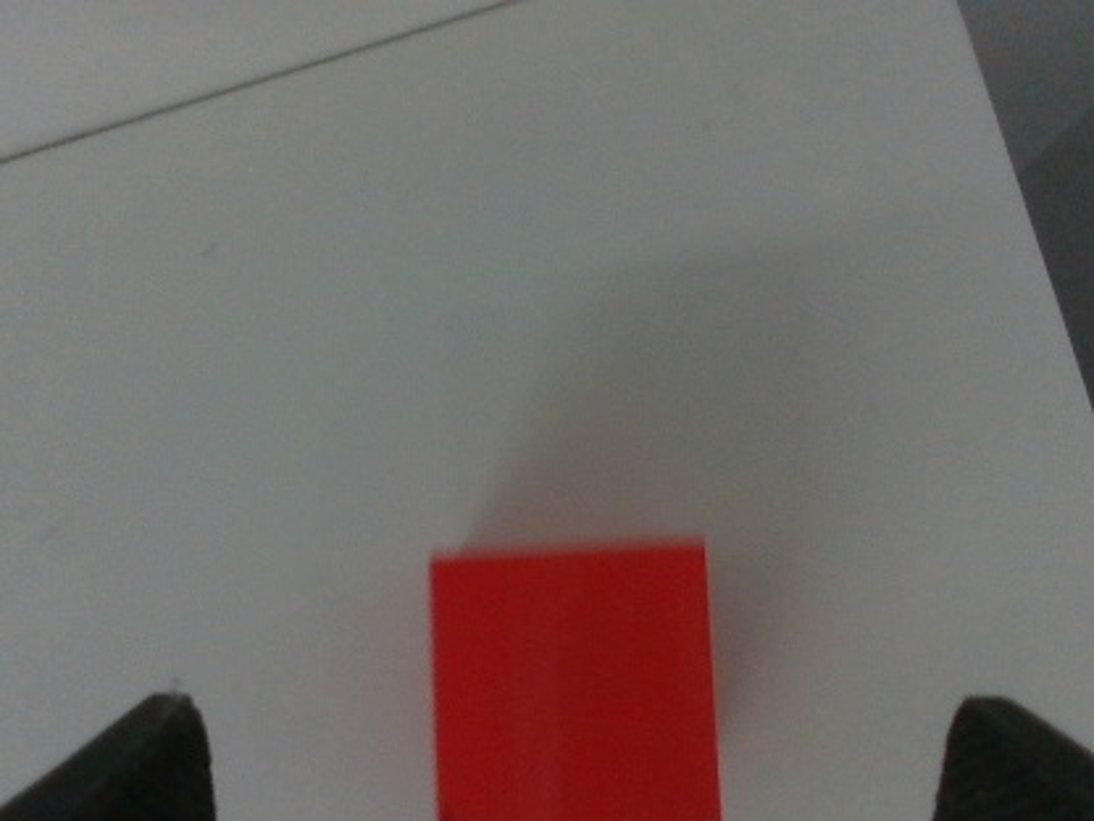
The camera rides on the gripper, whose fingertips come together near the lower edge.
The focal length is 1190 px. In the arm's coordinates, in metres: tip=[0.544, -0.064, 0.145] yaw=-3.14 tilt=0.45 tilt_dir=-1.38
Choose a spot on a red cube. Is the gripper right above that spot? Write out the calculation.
Red cube: pixel (571, 627)
Going straight down, the gripper lands at: (588, 693)
Gap right in the picture ~ -0.004 m
Gap up in the picture ~ 0.012 m
Picture right, in the arm's axes = (cos(yaw), sin(yaw)) = (cos(-3.14), sin(-3.14)) = (-1.000, -0.002)
Picture up, in the arm's axes = (-sin(yaw), cos(yaw)) = (0.002, -1.000)
Move = gap right * picture right + gap up * picture up = -0.004 * (-1.000, -0.002) + 0.012 * (0.002, -1.000) = (0.004, -0.012) m
Target = tip + move = (0.544, -0.064) + (0.004, -0.012) = (0.548, -0.076) m
Distance to move = sqrt(0.004**2 + (-0.012)**2) = 0.013 m
Lined up (within 0.02 m)? 0.013 < 0.02, so yes
